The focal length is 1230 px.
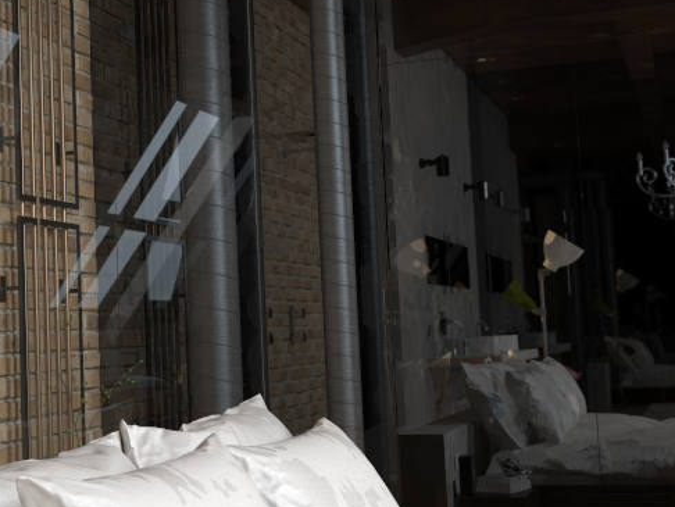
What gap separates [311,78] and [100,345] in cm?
208

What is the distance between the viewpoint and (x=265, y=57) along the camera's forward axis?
16.3 feet

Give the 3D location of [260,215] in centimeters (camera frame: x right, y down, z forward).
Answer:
(-31, -15, 494)

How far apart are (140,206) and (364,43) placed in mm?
1952

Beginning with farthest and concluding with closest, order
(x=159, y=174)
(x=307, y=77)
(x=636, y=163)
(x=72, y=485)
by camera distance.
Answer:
(x=307, y=77)
(x=636, y=163)
(x=159, y=174)
(x=72, y=485)

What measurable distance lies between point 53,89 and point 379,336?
2307 millimetres

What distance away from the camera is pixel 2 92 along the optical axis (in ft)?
8.27

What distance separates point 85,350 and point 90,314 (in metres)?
0.09

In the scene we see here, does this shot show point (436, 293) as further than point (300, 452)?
Yes

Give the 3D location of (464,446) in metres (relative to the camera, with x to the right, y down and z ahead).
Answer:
(0.47, 0.72, 4.68)

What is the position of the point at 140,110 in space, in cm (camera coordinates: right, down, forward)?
(-51, -37, 318)

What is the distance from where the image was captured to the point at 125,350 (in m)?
3.01

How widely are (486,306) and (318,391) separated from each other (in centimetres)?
74

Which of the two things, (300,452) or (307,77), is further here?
(307,77)

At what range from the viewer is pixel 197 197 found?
3521 mm

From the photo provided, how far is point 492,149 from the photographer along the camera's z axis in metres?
4.70

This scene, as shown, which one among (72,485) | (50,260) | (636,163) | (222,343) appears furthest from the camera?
(636,163)

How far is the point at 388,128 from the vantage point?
4815mm

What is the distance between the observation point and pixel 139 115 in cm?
317

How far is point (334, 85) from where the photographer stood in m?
4.64

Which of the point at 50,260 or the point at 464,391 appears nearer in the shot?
the point at 50,260

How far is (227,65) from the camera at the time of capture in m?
3.82

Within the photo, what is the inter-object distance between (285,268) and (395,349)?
54cm
